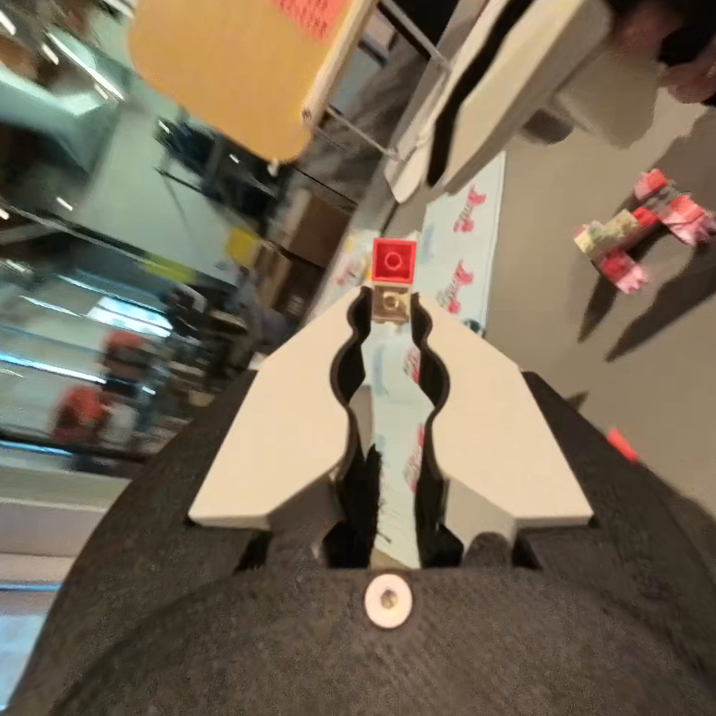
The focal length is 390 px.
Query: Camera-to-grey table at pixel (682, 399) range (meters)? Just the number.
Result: 0.182
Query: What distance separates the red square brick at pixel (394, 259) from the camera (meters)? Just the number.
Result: 0.145
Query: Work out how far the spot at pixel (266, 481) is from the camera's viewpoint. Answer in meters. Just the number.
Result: 0.073
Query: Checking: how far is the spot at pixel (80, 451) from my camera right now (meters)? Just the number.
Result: 0.882
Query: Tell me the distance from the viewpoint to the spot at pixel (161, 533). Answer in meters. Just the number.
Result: 0.066
